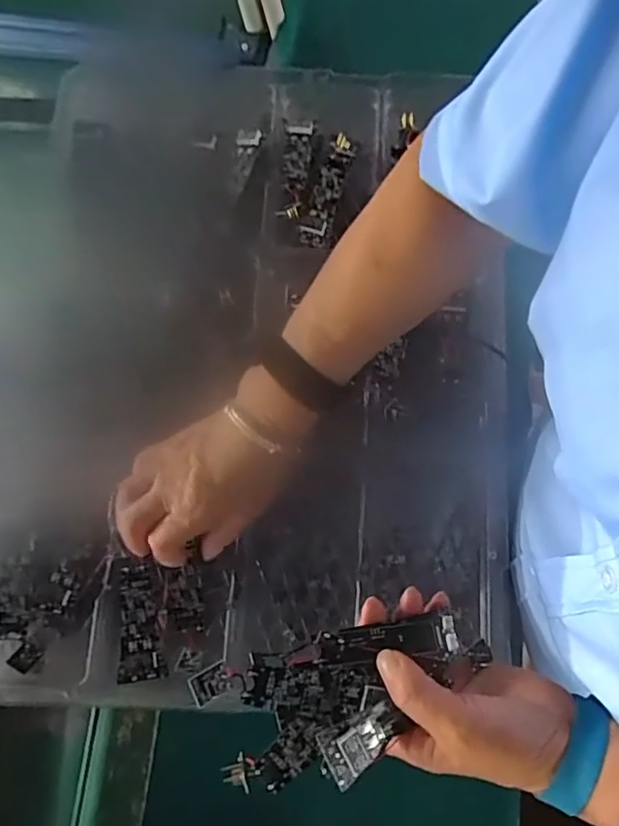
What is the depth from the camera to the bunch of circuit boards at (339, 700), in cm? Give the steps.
Edges: (193, 695), (458, 619)
Physical span across the line of sight ≈ 15.2 cm
Span in the image = √((458 − 193)² + (695 − 619)²) = 276 px
Focal length ≈ 590 px
Distance from the camera = focal length × physical span / span in the image = 590 × 15.2 / 276 = 32.5 cm
